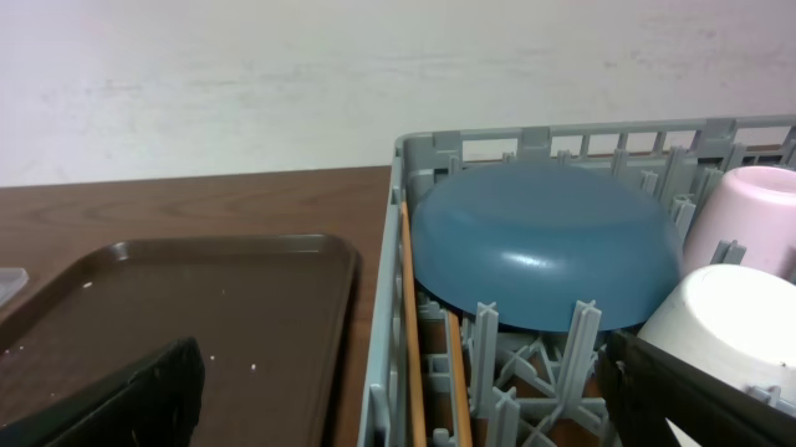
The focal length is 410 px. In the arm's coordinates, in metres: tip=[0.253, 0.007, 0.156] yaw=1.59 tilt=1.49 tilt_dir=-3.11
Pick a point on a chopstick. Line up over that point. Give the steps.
Chopstick: pixel (411, 306)
Going straight down, the gripper lands: below the image
Offset right in the image ≈ 0.001 m
Offset up in the image ≈ 0.135 m
Image right, in the arm's axes = (cos(yaw), sin(yaw)) = (cos(1.59), sin(1.59)) = (-0.019, 1.000)
Image up, in the arm's axes = (-sin(yaw), cos(yaw)) = (-1.000, -0.019)
Move = offset right × image right + offset up × image up = 0.001 × (-0.019, 1.000) + 0.135 × (-1.000, -0.019) = (-0.135, -0.002) m
Goal = tip + move = (0.253, 0.007) + (-0.135, -0.002) = (0.118, 0.005) m
Length of the move = √((-0.135)² + (-0.002)²) = 0.135 m
Already lined up (within 0.02 m)? 0.135 ≥ 0.02, so no
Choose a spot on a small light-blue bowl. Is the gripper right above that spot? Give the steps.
Small light-blue bowl: pixel (540, 237)
Going straight down, the gripper lands: below the image
Offset right in the image ≈ 0.082 m
Offset up in the image ≈ 0.141 m
Image right, in the arm's axes = (cos(yaw), sin(yaw)) = (cos(1.59), sin(1.59)) = (-0.019, 1.000)
Image up, in the arm's axes = (-sin(yaw), cos(yaw)) = (-1.000, -0.019)
Move = offset right × image right + offset up × image up = 0.082 × (-0.019, 1.000) + 0.141 × (-1.000, -0.019) = (-0.143, 0.079) m
Goal = tip + move = (0.253, 0.007) + (-0.143, 0.079) = (0.110, 0.086) m
Length of the move = √((-0.143)² + 0.079²) = 0.163 m
Lined up (within 0.02 m)? 0.163 ≥ 0.02, so no
